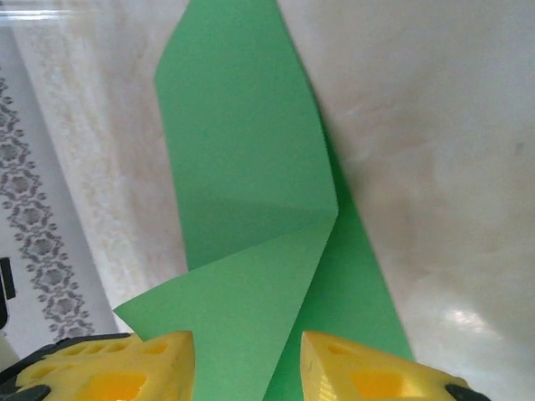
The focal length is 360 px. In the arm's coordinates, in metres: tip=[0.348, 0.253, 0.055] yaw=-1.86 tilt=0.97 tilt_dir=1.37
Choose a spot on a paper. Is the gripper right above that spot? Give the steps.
Paper: pixel (247, 145)
Spot straight below the gripper: (354, 287)
Offset right in the picture ≈ -0.060 m
Offset up in the picture ≈ 0.031 m
Picture right, in the arm's axes = (cos(yaw), sin(yaw)) = (cos(-1.86), sin(-1.86)) = (-0.285, -0.958)
Picture up, in the arm's axes = (-sin(yaw), cos(yaw)) = (0.958, -0.285)
Move = offset right × picture right + offset up × picture up = -0.060 × (-0.285, -0.958) + 0.031 × (0.958, -0.285) = (0.047, 0.049) m
Target = tip + move = (0.348, 0.253) + (0.047, 0.049) = (0.395, 0.302) m
Distance to move = √(0.047² + 0.049²) = 0.068 m
Lined up (within 0.02 m)? 0.068 ≥ 0.02, so no
